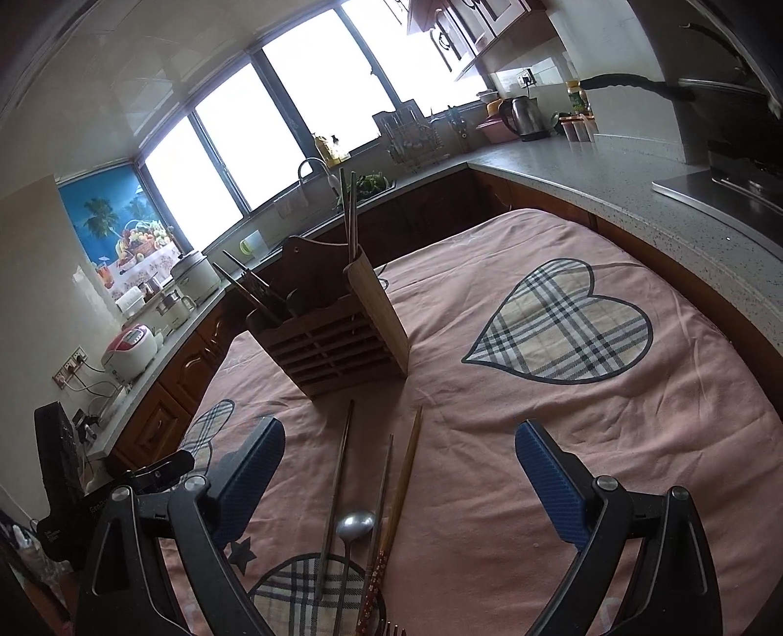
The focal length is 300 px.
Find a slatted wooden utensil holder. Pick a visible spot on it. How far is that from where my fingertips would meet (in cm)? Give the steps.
Where the fingertips would meet: pixel (400, 418), depth ≈ 12.9 cm
Slatted wooden utensil holder: pixel (355, 341), depth ≈ 31.3 cm
Forward = object depth - fingertip depth = 31.3 - 12.9 = 18.4 cm
Right of the fingertips ≈ -4.6 cm
Down from the fingertips ≈ -3.1 cm
Total distance = sqrt(forward^2 + right^2 + down^2) = sqrt(18.4^2 + (-4.6)^2 + (-3.1)^2) = 19.2 cm
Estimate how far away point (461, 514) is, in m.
0.183
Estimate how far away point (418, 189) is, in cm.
121.6
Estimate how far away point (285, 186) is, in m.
1.863
